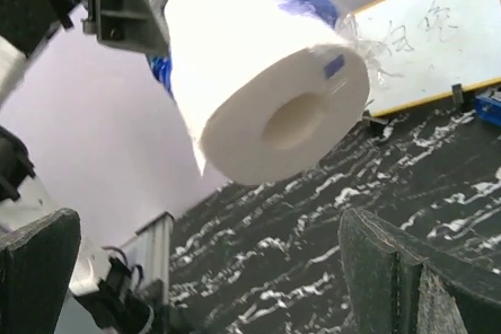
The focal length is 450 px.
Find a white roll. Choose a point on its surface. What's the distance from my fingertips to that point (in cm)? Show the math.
Where the fingertips would meet: pixel (209, 216), depth ~ 14.9 cm
White roll: pixel (269, 86), depth ~ 22.5 cm
Forward = object depth - fingertip depth = 22.5 - 14.9 = 7.6 cm
Right of the fingertips ~ 2.6 cm
Down from the fingertips ~ -5.7 cm
Straight-line distance = sqrt(forward**2 + right**2 + down**2) = sqrt(7.6**2 + 2.6**2 + (-5.7)**2) = 9.8 cm
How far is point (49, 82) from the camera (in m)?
0.85
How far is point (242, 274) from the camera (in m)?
0.71
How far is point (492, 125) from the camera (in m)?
0.60
